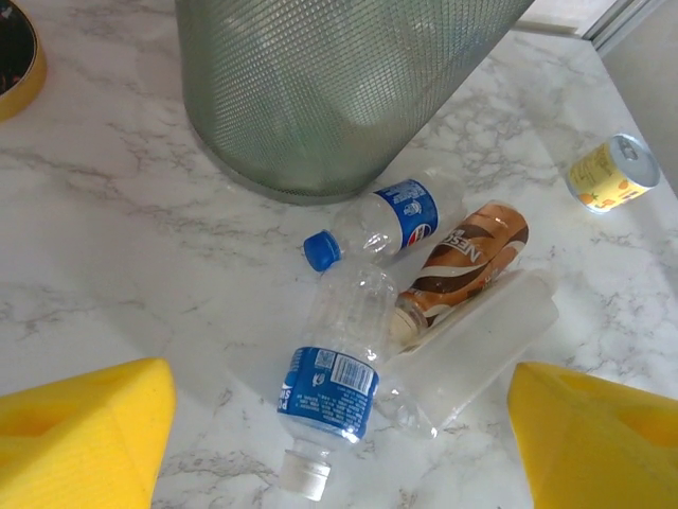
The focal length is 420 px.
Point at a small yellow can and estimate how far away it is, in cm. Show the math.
Location: (609, 175)
Opposite edges: (596, 147), (627, 201)
Span in the image = √((627 - 596)² + (201 - 147)²) = 62 px
Physical span ≈ 7.3 cm
Depth = focal length × physical span / span in the image = 420 × 7.3 / 62 = 49.5 cm
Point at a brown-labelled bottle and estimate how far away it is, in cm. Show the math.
Location: (466, 260)
Opposite edges: (433, 250), (476, 295)
Span in the image = √((476 - 433)² + (295 - 250)²) = 62 px
Physical span ≈ 5.3 cm
Depth = focal length × physical span / span in the image = 420 × 5.3 / 62 = 35.9 cm
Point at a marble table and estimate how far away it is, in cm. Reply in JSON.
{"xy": [127, 244], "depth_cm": 32.1}
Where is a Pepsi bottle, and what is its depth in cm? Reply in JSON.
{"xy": [394, 217], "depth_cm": 34.2}
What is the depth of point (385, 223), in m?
0.341
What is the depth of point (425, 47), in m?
0.216
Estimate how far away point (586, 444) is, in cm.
6.7
